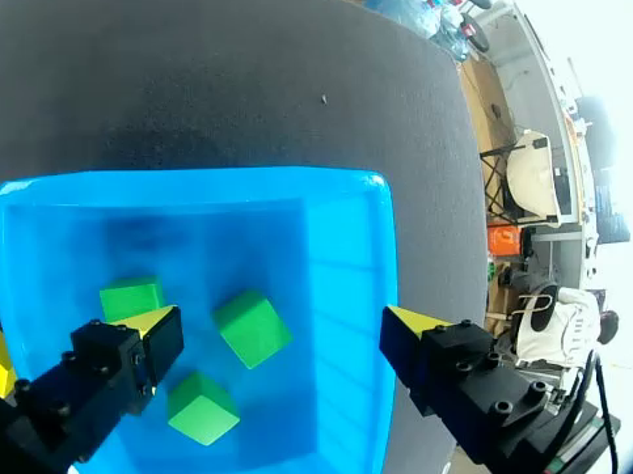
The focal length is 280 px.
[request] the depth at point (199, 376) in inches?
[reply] around 5.4 in
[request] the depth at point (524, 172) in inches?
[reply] around 44.8 in
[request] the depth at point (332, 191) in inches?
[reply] around 4.3 in
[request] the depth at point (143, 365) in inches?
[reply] around 2.7 in
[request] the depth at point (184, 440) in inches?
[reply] around 5.4 in
